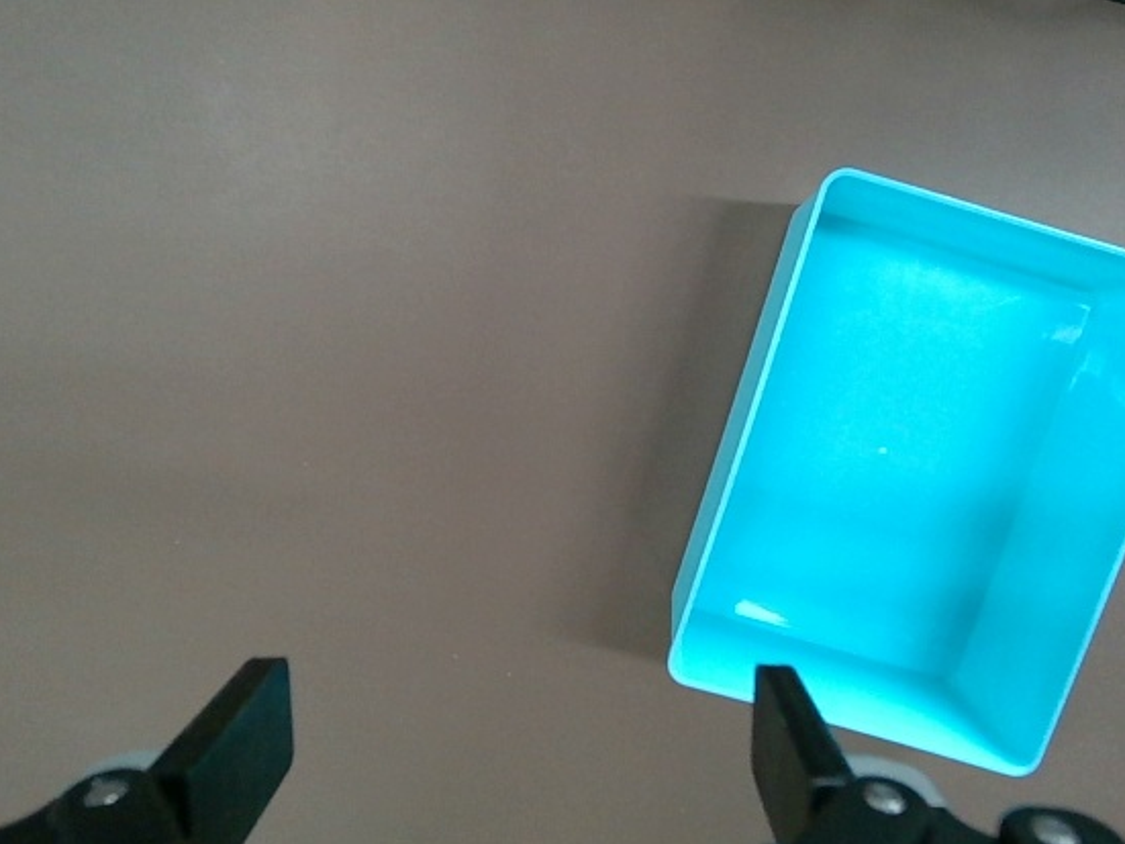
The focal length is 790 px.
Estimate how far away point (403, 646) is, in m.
0.595
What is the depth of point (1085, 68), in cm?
52.2
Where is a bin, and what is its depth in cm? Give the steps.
Position in the image: (729, 454)
Edge pixels: (859, 731), (1023, 219)
Size in the image = sqrt((1023 - 859)^2 + (731 - 219)^2) = 538 px
Actual size ≈ 32.1 cm
Depth = focal length * actual size / size in the image = 790 * 32.1 / 538 = 47.1 cm
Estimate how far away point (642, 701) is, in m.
0.596
